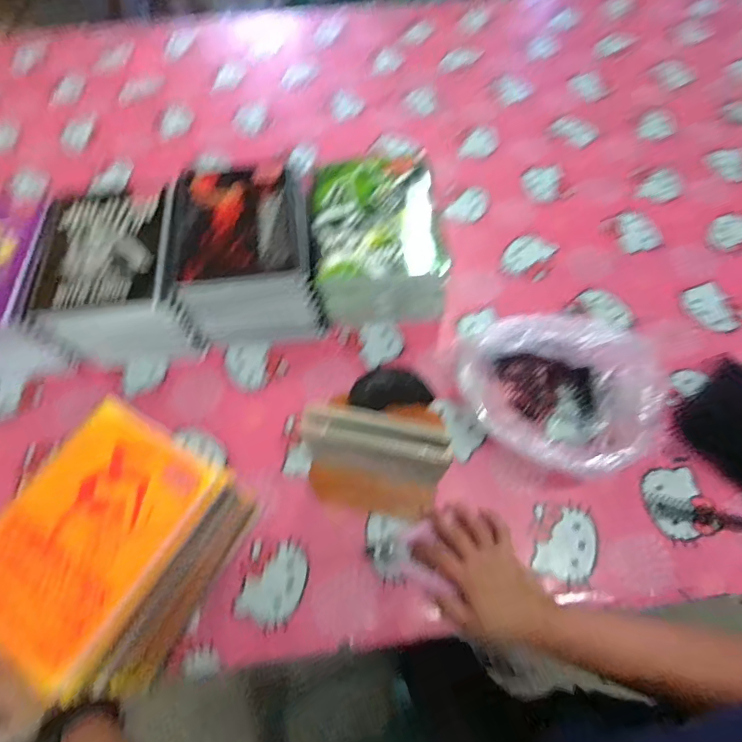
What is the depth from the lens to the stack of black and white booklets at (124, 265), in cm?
58.5
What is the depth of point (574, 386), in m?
0.447
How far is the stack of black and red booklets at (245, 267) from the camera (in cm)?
59.4
